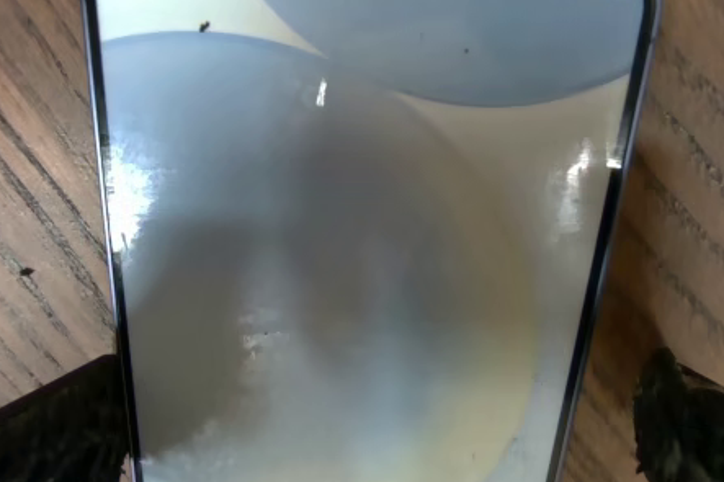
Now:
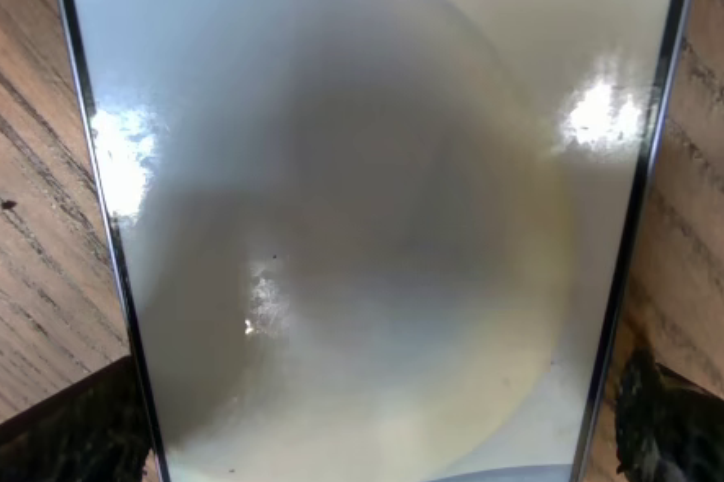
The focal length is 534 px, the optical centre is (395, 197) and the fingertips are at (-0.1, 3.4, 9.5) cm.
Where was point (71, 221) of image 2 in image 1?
[83, 289]
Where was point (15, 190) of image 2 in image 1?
[34, 259]
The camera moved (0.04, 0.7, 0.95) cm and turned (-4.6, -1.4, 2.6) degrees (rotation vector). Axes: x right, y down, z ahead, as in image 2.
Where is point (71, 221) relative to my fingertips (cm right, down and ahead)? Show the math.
In image 1: (83, 289)
Lens distortion: small
Without the rotation = (83, 289) rotated by (4.6, 1.4, -2.6) degrees = (107, 258)
Disparity in y = 258 − 221 = 37 px
Pixels from centre = 258 − 197 = 61 px
Depth = (focal length × move down − pixels from centre × move ahead) / disparity = (534 × 0.7 − 61 × 0.95) / 37 = (373.8 − 57.95) / 37 = 315.85 / 37 = 8.5 cm
Right of the camera = (x − centre x) × depth / focal length = (71 − 395) × 8.5 / 534 = -5.2 cm
Down from the camera = (y − centre y) × depth / focal length = (221 − 197) × 8.5 / 534 = 0.4 cm
From the fingertips = (right, down, depth) − fingertips = (-5.2, 0.4, 8.5) − (-0.1, 3.4, 9.5) = (-5.1, -3.0, -1.0) cm
Between the fingers? no
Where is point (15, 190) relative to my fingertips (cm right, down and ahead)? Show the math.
In image 1: (34, 259)
Lens distortion: small
Without the rotation = (34, 259) rotated by (4.6, 1.4, -2.6) degrees = (57, 231)
Disparity in x = 57 − 15 = 42 px
Pixels from centre = 57 − 395 = -338 px
Depth = (focal length × move right − pixels from centre × move ahead) / disparity = (534 × 0.04 − (-338) × 0.95) / 42 = (21.36 − (-321.1)) / 42 = 342.46 / 42 = 8.2 cm
Right of the camera = (x − centre x) × depth / focal length = (15 − 395) × 8.2 / 534 = -5.8 cm
Down from the camera = (y − centre y) × depth / focal length = (190 − 197) × 8.2 / 534 = -0.1 cm
From the fingertips = (right, down, depth) − fingertips = (-5.8, -0.1, 8.2) − (-0.1, 3.4, 9.5) = (-5.7, -3.5, -1.3) cm
Between the fingers? no
